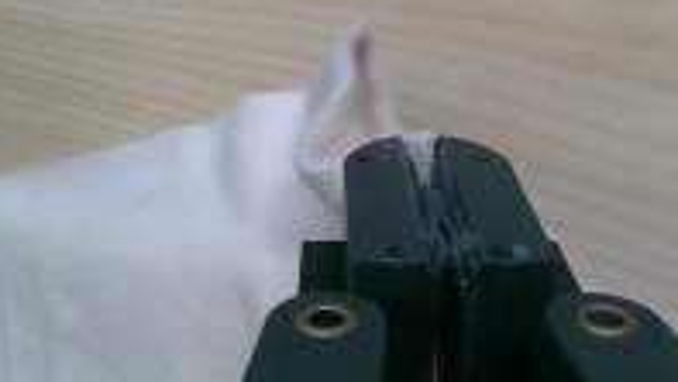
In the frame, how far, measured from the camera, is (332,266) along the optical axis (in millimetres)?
90

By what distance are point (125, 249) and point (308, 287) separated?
0.098 metres

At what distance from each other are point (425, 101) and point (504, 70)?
0.021m

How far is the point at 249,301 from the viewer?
0.157m

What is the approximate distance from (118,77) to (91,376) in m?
0.097

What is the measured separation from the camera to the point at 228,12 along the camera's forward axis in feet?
0.746

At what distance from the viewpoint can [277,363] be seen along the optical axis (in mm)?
66

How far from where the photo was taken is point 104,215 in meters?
0.182

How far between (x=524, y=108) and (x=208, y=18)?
0.105 m

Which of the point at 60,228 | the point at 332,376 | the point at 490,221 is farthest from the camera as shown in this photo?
the point at 60,228

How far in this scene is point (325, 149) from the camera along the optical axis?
165 millimetres

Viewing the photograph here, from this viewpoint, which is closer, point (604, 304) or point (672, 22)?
point (604, 304)

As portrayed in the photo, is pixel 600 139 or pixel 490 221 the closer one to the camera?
pixel 490 221

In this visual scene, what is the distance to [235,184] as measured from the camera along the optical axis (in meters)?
0.175

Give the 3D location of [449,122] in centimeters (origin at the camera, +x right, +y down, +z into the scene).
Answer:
(2.7, -1.7, 17.9)

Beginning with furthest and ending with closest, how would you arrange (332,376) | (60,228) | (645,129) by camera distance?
(60,228), (645,129), (332,376)

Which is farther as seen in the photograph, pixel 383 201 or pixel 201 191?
pixel 201 191

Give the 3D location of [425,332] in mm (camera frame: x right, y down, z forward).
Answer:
(9, 15, 79)

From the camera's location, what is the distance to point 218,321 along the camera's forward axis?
15.8cm

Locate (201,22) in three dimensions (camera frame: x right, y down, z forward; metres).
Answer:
(-0.042, -0.052, 0.229)

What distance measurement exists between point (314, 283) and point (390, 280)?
1.2 cm

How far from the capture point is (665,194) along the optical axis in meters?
0.152
